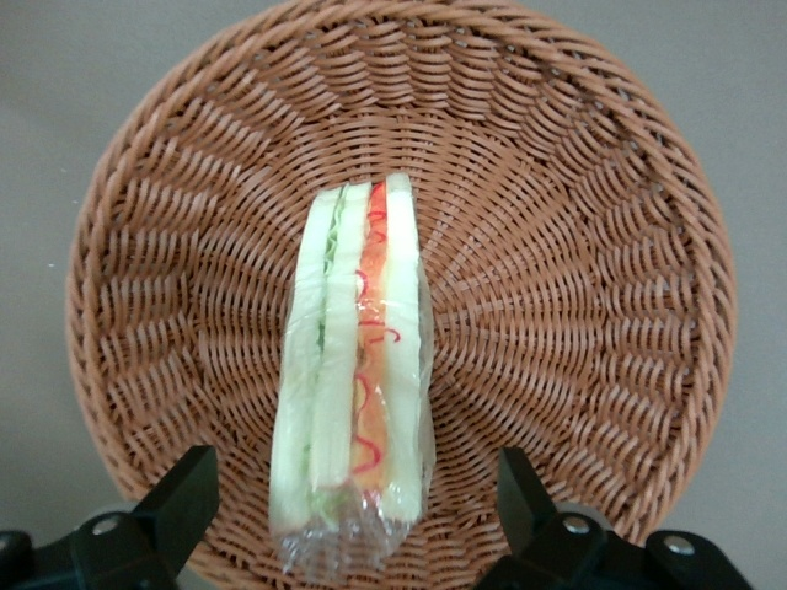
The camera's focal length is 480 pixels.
end-effector offset to the reddish-brown basket at x=590, y=221: right by 4.3 inches / up by 3.1 inches / forward by 3.5 inches
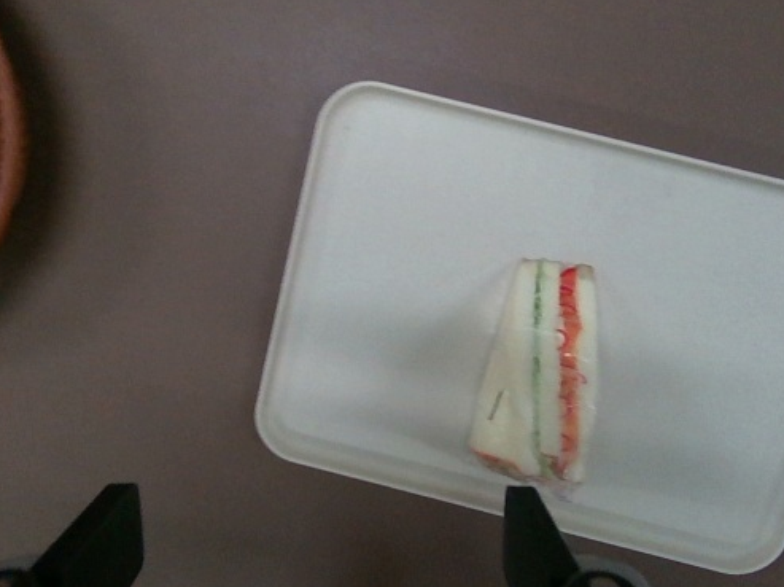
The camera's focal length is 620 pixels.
end-effector offset to the tray at x=385, y=288: right by 0.9 inches / up by 0.5 inches / forward by 10.4 inches
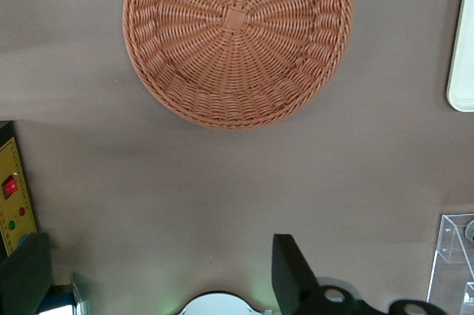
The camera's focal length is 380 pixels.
end-effector offset to the reddish-brown wicker basket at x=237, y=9: right by 3.0 inches / up by 5.6 inches / forward by 15.2 inches
